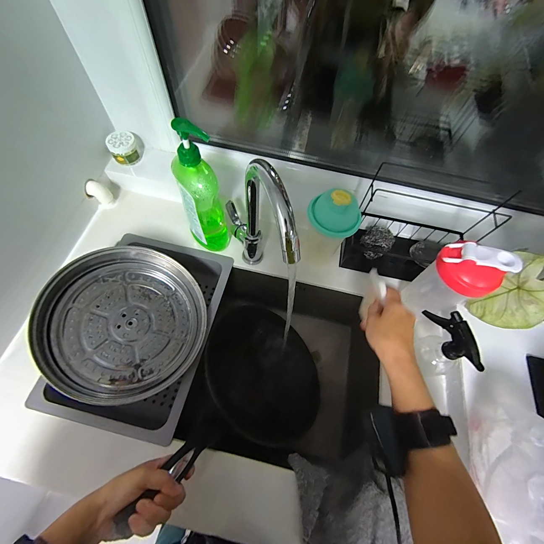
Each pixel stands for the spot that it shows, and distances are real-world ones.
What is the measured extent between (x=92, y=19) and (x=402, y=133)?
73.4 cm

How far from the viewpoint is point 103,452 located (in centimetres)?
49.4

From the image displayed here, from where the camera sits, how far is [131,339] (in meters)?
0.513

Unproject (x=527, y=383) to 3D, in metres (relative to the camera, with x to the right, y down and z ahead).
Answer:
(0.464, 0.203, 0.488)

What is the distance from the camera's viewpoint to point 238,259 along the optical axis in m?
0.626

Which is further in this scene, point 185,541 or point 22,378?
point 22,378

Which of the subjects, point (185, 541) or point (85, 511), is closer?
point (85, 511)

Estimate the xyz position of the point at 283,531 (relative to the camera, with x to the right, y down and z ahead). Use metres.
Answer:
(0.019, 0.412, 0.427)

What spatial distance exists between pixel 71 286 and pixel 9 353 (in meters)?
0.178

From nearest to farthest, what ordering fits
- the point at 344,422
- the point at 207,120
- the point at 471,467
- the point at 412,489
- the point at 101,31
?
the point at 412,489
the point at 471,467
the point at 101,31
the point at 344,422
the point at 207,120

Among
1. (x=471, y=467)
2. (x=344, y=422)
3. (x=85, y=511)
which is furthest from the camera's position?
(x=344, y=422)

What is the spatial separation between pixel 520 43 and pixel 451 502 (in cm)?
114.1

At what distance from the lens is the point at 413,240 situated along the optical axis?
24.27 inches

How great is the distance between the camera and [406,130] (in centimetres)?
75.2

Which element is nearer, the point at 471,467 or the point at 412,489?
the point at 412,489

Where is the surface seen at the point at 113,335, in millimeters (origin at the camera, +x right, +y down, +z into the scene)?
(-295, 119, 501)

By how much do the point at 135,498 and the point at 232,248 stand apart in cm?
46.1

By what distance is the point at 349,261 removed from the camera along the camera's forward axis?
0.619 metres

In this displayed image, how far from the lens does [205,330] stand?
1.762 feet

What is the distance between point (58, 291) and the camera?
1.553 ft

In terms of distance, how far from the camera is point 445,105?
74.6 cm

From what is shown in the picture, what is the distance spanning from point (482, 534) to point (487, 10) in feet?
5.907

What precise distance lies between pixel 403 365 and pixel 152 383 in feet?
1.408
